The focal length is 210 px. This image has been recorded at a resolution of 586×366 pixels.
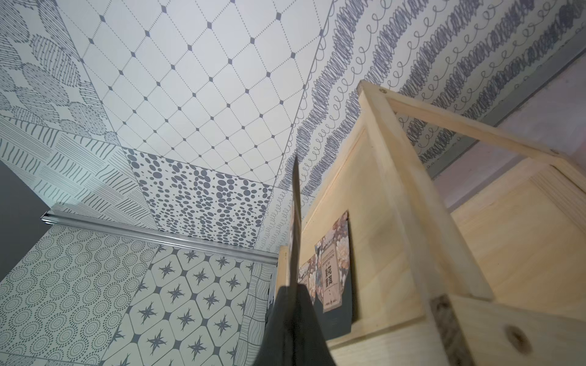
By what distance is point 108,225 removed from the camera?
0.689 meters

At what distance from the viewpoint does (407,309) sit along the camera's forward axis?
0.099m

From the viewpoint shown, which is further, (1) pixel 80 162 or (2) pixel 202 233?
(2) pixel 202 233

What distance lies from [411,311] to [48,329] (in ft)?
2.843

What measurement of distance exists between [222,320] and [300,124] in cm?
62.4

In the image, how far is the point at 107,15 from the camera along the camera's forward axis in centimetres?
26.5

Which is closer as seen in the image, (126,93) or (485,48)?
(485,48)

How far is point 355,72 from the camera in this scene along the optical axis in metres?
0.284

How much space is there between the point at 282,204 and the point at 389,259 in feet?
1.384

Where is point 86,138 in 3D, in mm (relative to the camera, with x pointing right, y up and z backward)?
(-429, 78, -431)

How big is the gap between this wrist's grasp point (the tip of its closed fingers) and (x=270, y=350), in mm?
36

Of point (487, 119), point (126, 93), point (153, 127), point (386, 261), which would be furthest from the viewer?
point (153, 127)

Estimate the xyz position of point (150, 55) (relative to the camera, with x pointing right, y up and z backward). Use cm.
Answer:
(-20.2, 16.7, -29.6)

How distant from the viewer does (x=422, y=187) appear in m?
0.099

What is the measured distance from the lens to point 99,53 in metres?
0.301

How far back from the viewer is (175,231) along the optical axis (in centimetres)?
71.4

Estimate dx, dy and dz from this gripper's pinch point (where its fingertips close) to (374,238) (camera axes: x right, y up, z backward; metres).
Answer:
(0.057, 0.013, -0.043)

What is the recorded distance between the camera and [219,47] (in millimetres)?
279

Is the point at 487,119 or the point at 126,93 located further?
the point at 126,93

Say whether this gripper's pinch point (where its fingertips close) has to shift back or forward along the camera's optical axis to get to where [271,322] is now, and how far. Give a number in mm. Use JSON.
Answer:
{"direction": "back", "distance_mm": 25}

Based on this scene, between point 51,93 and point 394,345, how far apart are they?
0.577m

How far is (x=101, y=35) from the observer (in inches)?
11.15

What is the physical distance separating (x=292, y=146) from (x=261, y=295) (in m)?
0.554

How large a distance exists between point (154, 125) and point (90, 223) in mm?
551

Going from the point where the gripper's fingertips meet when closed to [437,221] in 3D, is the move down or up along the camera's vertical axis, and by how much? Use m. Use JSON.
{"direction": "up", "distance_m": 0.034}

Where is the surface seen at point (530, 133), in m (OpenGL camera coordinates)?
(0.285, 0.050, -0.242)

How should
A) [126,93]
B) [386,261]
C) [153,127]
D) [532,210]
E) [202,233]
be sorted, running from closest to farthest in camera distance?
[386,261] → [532,210] → [126,93] → [153,127] → [202,233]
